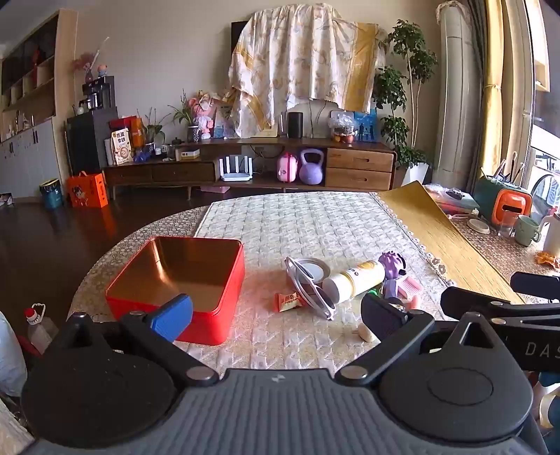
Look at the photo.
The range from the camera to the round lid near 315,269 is 44.7cm.
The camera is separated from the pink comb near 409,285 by 41.9cm.
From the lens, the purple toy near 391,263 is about 42.6cm away.
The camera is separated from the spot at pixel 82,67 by 168.6cm.
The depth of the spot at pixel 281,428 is 4.2cm.
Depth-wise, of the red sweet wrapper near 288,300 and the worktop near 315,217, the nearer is the red sweet wrapper.
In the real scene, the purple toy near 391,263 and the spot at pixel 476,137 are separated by 174.1cm, point to point.
